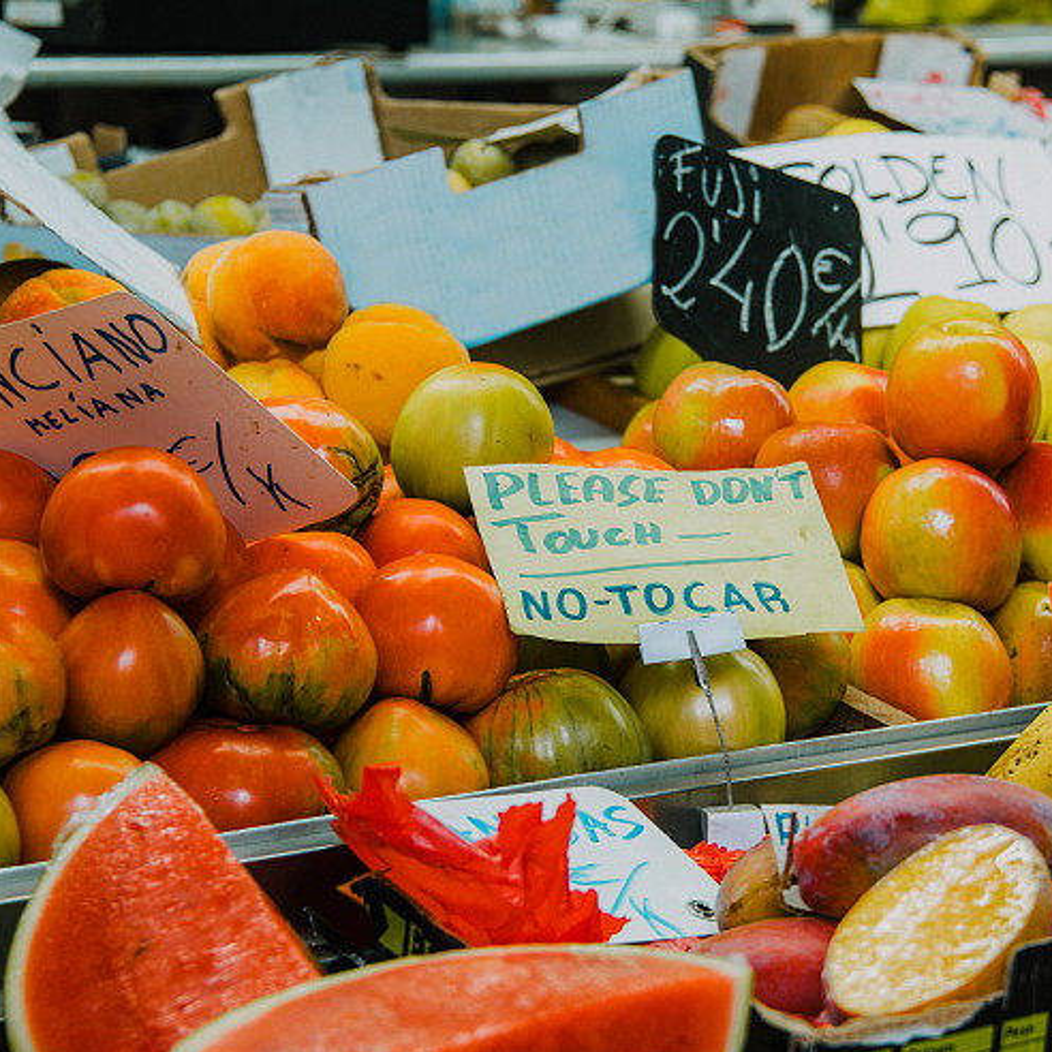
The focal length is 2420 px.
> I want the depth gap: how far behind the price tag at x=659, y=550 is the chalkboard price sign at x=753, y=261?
0.297 meters.
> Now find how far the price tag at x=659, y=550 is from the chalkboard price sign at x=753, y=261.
0.345 meters.
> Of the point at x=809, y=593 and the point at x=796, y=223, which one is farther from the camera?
The point at x=796, y=223.
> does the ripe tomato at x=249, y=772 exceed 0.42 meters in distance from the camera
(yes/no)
Yes.
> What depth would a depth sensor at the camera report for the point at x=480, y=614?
1.060 meters.
